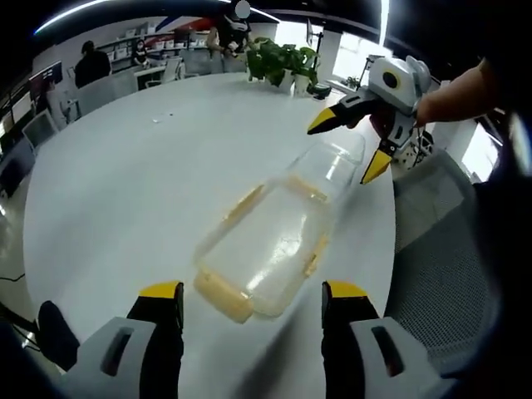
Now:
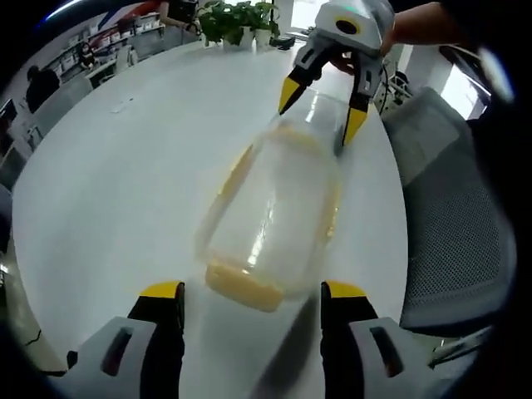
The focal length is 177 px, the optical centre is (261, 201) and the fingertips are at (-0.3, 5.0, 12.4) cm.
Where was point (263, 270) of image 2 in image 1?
[245, 286]
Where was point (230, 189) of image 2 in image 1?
[234, 217]
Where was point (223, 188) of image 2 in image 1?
[229, 215]
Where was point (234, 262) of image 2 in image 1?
[222, 274]
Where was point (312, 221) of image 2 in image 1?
[297, 259]
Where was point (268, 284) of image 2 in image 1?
[246, 298]
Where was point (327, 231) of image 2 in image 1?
[305, 270]
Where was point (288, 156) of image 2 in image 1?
[294, 203]
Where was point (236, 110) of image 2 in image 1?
[259, 150]
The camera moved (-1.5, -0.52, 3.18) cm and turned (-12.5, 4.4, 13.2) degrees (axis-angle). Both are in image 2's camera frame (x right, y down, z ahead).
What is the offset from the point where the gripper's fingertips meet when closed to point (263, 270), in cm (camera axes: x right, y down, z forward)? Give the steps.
Same point in image 1: (245, 286)
Lens distortion: too large to triangulate
Estimated depth ≈ 13.9 cm
Right of the camera ≈ 0.2 cm
Down from the camera ≈ 5.7 cm
Offset = (right, down, depth) − fingertips = (0.2, 5.7, 13.9) − (-0.3, 5.0, 12.4) = (0.5, 0.7, 1.5) cm
If I closed now, would that point be between the fingertips? maybe
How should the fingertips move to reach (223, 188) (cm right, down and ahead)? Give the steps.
Same point in image 1: (229, 215)
Lens distortion: small
Without the rotation = (229, 215) rotated by (12.5, -4.4, -13.2) degrees = (214, 185)
Disparity in x = 214 − 223 = -9 px, too small to triangulate
Estimated depth ≈ 17.7 cm
Right of the camera = (x − centre x) × depth / focal length = (223 − 261) × 17.7 / 177 = -3.8 cm
Down from the camera = (y − centre y) × depth / focal length = (188 − 201) × 17.7 / 177 = -1.3 cm
Offset = (right, down, depth) − fingertips = (-3.8, -1.3, 17.7) − (-0.3, 5.0, 12.4) = (-3.5, -6.3, 5.3) cm
If I closed now, would that point be between the fingertips? no
